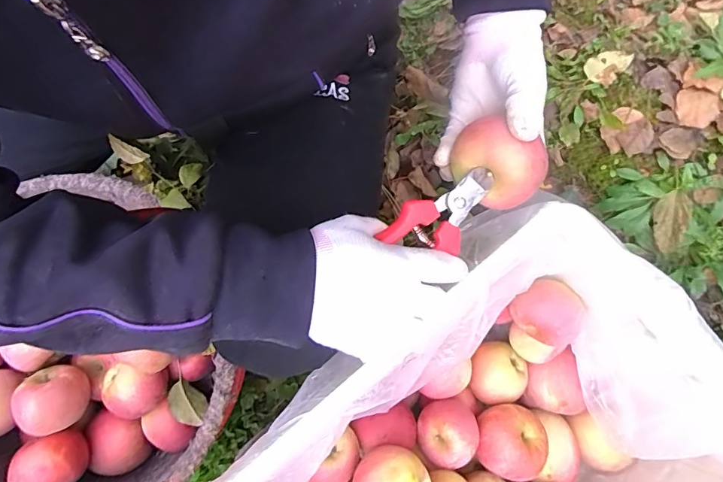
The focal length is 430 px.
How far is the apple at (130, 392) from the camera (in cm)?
51.5
